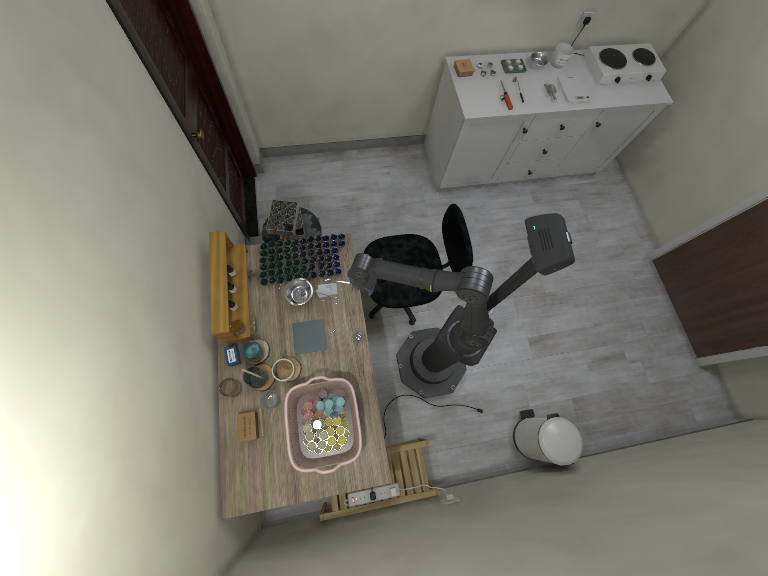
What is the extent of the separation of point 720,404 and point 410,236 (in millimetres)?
2483

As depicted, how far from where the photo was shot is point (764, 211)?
210.5 centimetres

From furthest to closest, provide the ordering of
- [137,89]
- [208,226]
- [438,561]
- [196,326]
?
[208,226] > [196,326] > [137,89] > [438,561]

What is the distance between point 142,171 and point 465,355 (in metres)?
1.433

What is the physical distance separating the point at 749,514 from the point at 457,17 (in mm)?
2601

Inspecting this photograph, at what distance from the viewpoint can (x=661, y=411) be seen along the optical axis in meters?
2.483

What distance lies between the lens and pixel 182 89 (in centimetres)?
175.9

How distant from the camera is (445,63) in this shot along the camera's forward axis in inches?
94.53

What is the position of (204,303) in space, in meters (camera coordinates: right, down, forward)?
(-0.798, 0.069, 1.608)

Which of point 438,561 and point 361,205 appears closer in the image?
point 438,561

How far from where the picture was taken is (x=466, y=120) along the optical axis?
221.2cm

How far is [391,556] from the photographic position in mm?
1263

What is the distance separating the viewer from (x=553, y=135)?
2512 millimetres

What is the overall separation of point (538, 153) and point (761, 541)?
94.94 inches

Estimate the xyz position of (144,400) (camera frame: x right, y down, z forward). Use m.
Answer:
(-0.683, 0.321, 1.032)

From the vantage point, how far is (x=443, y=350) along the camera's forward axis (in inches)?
67.62

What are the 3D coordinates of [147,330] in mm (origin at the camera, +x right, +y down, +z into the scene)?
(-720, 129, 1101)

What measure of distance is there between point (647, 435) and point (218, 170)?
3255mm

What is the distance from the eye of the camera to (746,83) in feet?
7.199

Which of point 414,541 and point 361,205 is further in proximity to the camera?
point 361,205

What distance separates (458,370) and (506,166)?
1578 mm

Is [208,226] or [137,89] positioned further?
[208,226]

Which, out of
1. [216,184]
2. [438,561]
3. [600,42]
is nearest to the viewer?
[438,561]
